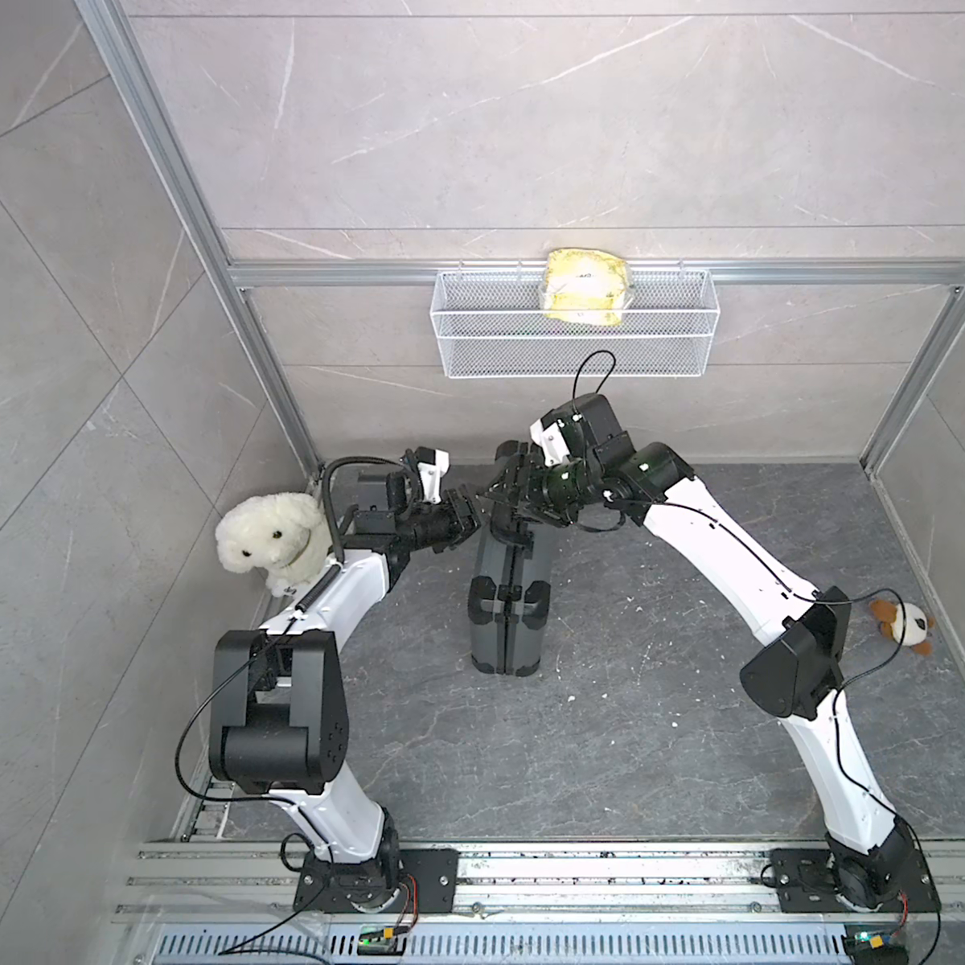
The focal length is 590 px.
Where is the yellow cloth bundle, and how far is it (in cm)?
(583, 285), 87.1 cm
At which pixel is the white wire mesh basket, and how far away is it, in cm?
(482, 322), 91.8 cm
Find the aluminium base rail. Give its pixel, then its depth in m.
(166, 883), 0.766 m
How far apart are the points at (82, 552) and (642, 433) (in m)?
0.920
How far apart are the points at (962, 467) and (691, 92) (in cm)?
74.7
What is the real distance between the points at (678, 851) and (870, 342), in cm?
90.2
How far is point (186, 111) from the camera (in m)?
0.776
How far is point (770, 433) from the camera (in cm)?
121.5
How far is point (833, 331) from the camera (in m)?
1.037
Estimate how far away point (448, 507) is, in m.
0.809
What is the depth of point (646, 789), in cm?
83.0
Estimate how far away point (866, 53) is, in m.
0.734
